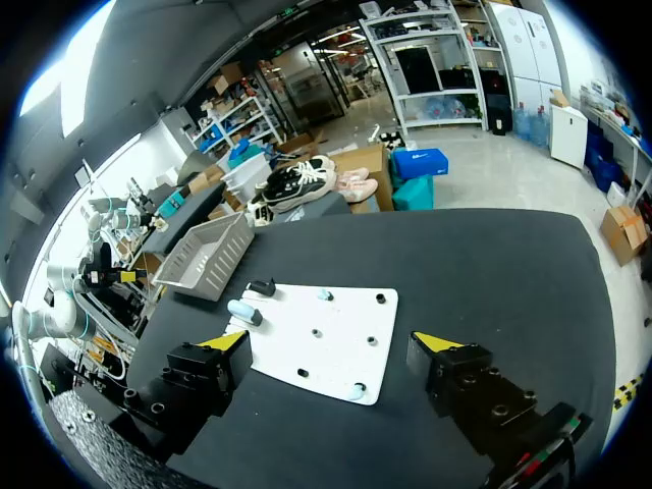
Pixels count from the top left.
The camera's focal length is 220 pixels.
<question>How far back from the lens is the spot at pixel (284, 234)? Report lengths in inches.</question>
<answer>Approximately 20.1 in.</answer>
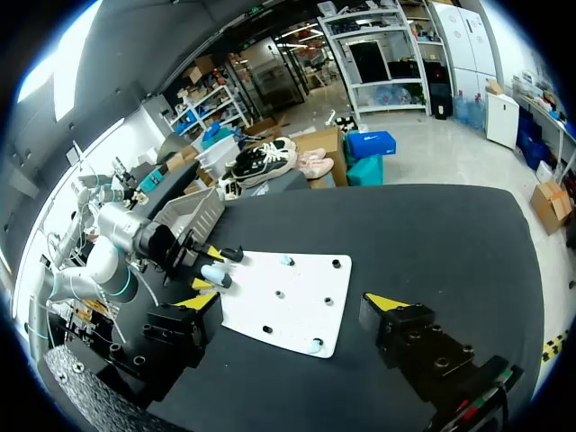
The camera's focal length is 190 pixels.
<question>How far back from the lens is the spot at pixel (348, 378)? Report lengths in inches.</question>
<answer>Approximately 6.9 in.</answer>
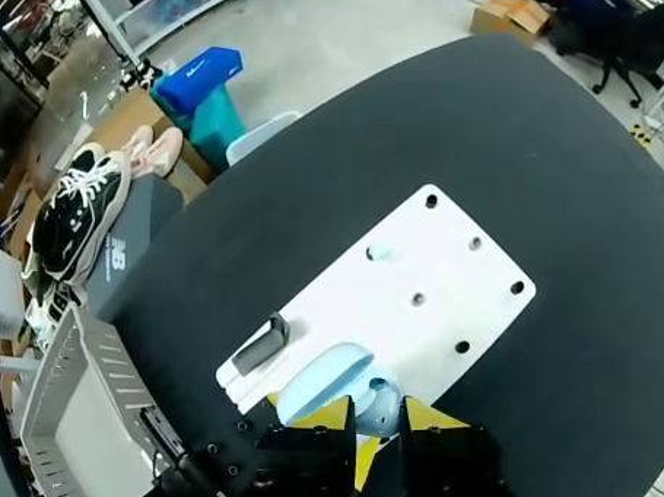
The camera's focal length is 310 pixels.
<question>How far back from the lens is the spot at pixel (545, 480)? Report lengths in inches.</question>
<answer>Approximately 7.5 in.</answer>
